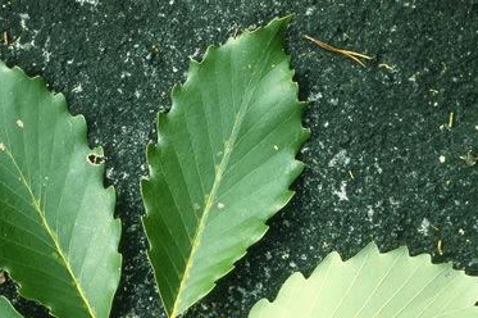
The width of the green leaf @ (221, 162) is 6.0 centimetres.
Based on the photo, the length of the green leaf @ (221, 162) is estimated at 13.1 centimetres.
A straight line from the green leaf @ (221, 162) to the leaf midrib @ (218, 177) would be 0.7 centimetres long.
Measured from the camera, the leaf midrib @ (218, 177) is 53.9 centimetres away.
The real-world length of the leaf debris @ (341, 51) comes to approximately 4.0 centimetres.
